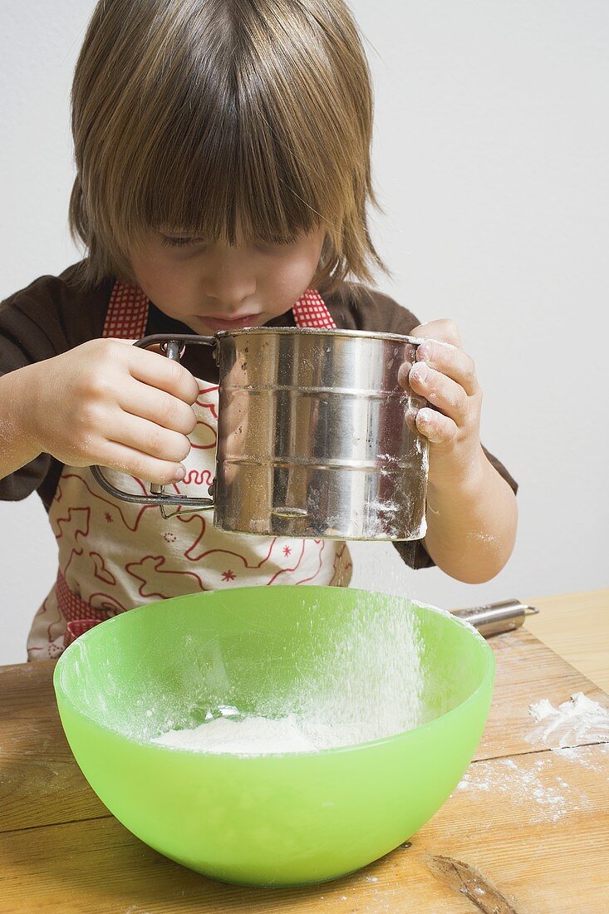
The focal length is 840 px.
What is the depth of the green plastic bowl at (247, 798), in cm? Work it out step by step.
Edge pixels: (53, 691), (493, 691)
Real span ≈ 21.6 cm
Span in pixels = 493 - 53 = 440 px
Depth = focal length · real span / span in pixels = 840 · 21.6 / 440 = 41.2 cm
